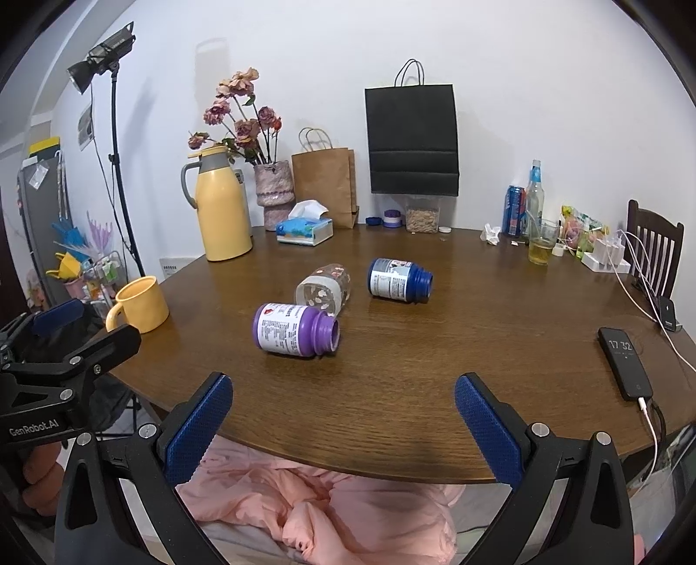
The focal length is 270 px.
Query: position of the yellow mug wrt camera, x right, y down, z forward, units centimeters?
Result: (-36.1, 1.7, 37.1)
